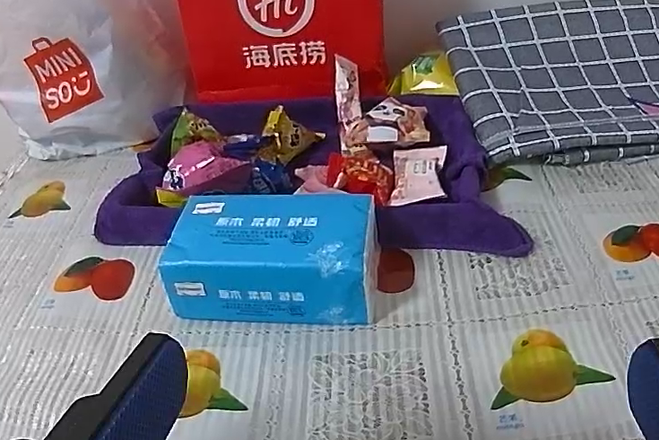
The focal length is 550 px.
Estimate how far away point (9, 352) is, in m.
0.353
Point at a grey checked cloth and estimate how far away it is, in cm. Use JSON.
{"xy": [568, 83], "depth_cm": 61.3}
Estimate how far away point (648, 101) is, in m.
0.597
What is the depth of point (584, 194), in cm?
51.0
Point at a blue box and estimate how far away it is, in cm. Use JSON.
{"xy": [240, 257], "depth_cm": 37.0}
